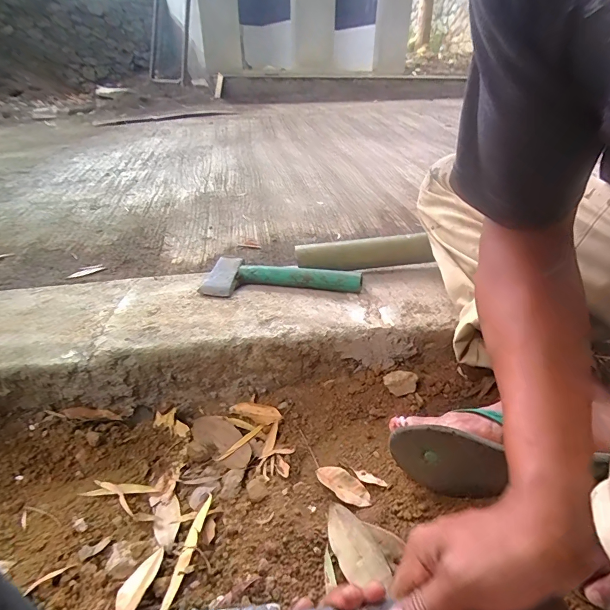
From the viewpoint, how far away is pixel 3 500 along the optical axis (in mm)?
441

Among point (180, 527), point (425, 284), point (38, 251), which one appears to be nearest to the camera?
point (180, 527)

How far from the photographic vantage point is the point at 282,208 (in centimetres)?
121.0

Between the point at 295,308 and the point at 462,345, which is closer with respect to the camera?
the point at 462,345

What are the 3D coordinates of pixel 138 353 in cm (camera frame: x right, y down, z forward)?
(-22.3, 6.5, 49.6)

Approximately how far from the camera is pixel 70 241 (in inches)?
39.86

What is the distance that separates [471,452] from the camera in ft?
1.209

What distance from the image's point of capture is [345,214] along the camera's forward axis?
3.810ft

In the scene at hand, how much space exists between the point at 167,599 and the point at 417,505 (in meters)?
0.262

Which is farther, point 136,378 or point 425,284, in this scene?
point 425,284

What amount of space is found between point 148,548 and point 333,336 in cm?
32.1

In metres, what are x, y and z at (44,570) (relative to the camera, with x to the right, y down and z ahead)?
(-0.258, 0.263, 0.365)

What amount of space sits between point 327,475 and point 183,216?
951mm

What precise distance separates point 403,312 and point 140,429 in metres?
0.413

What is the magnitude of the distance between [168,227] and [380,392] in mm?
825

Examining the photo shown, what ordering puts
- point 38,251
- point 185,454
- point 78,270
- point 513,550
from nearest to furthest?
point 513,550
point 185,454
point 78,270
point 38,251

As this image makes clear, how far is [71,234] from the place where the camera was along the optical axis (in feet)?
3.498

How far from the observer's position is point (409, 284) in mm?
639

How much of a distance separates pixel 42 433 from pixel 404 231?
939 millimetres

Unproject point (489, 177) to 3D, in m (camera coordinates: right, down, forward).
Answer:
(0.155, -0.108, 0.311)

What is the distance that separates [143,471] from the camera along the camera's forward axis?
47.1 cm

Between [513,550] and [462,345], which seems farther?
[462,345]

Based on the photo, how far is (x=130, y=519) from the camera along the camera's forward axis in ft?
1.375
